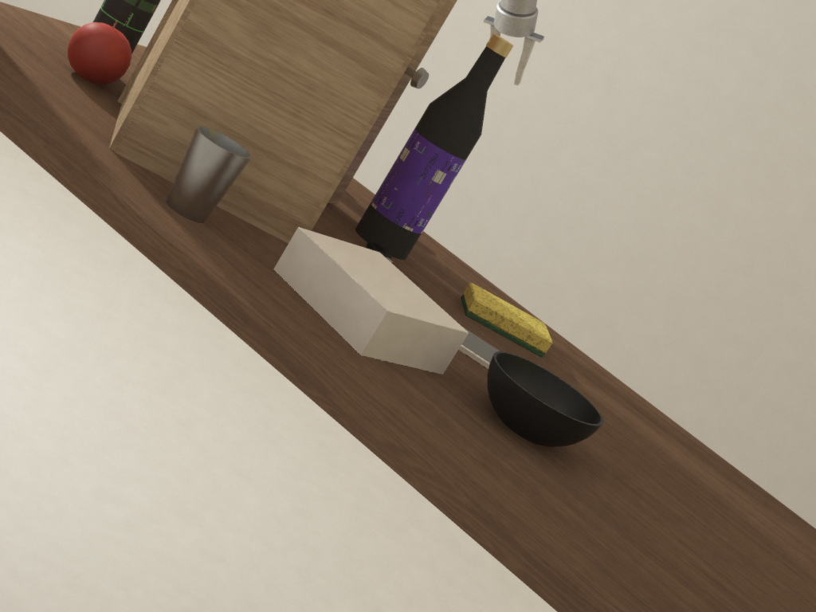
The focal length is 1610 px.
Distance of the bottle at pixel (432, 158) from the lens?
a) 199 cm
b) 97 cm
-> a
At what distance from the camera does the cup at pixel (206, 174) appear?
a) 166 cm
b) 77 cm
-> a
Depth reading at the sponge at pixel (506, 319)?
a) 127 cm
b) 197 cm
c) 82 cm
d) 304 cm
-> b
